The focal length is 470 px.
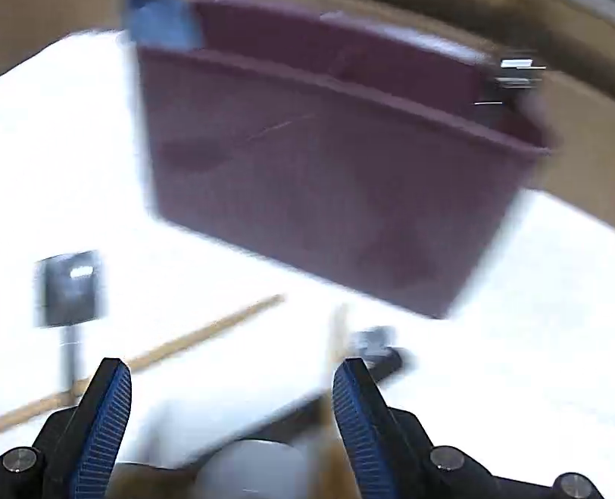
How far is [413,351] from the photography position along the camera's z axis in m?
0.214

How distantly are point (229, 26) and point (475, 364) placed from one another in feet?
0.707

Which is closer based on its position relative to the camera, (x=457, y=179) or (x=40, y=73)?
(x=457, y=179)

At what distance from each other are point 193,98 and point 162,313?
3.89 inches

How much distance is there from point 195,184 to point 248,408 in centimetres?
10.8

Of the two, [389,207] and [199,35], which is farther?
[199,35]

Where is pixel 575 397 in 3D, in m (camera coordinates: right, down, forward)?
(0.142, 0.075, 0.205)

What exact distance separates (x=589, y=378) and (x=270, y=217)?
192 mm

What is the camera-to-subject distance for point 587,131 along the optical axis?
276mm

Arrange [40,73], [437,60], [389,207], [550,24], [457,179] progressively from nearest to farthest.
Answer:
1. [457,179]
2. [389,207]
3. [437,60]
4. [550,24]
5. [40,73]

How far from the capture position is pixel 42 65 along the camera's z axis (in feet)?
1.200

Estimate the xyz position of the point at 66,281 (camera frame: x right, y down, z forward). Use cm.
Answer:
(-11.9, 1.6, 21.1)

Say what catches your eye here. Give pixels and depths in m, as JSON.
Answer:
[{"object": "purple bin", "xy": [333, 165], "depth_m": 0.185}]

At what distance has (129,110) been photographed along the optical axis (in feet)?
1.053

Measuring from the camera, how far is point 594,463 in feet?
0.592

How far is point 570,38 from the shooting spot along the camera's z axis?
0.806 feet

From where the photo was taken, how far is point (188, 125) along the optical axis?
197 mm

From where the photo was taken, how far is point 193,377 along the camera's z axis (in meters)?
0.189
